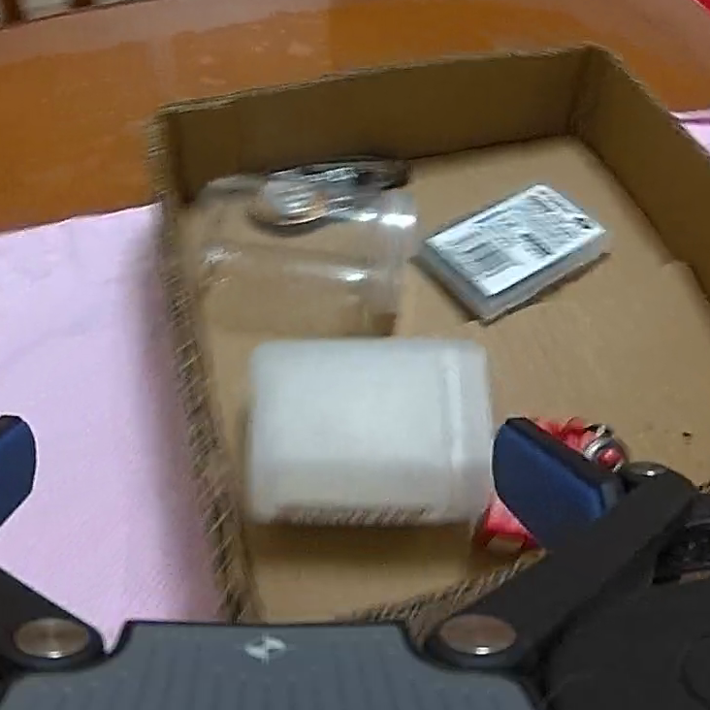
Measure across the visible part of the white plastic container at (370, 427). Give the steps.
True size ≈ 6.6 cm
Edge pixels: (366, 527), (368, 338)
Size in pixels = √((368 - 366)² + (527 - 338)²) = 189 px
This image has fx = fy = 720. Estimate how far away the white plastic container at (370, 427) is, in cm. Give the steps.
Depth = focal length · true size / size in pixels = 720 · 6.6 / 189 = 25.1 cm
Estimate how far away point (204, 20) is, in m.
0.53
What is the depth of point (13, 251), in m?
0.37
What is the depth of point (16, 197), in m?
0.40
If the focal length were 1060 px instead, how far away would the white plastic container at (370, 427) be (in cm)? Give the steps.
Depth = focal length · true size / size in pixels = 1060 · 6.6 / 189 = 37.0 cm
